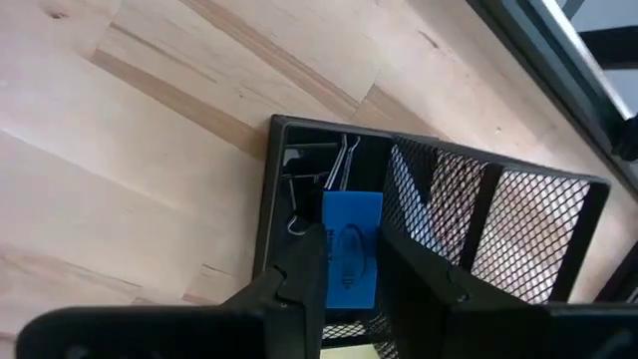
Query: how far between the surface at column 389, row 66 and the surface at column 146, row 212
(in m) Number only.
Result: 0.155
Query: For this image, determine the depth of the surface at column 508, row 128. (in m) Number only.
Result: 0.231
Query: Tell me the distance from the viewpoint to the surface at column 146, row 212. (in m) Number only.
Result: 0.166
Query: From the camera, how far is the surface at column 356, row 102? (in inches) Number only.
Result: 7.4
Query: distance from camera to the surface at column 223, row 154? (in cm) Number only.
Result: 17.0
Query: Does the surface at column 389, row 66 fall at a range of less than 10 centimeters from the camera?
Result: no
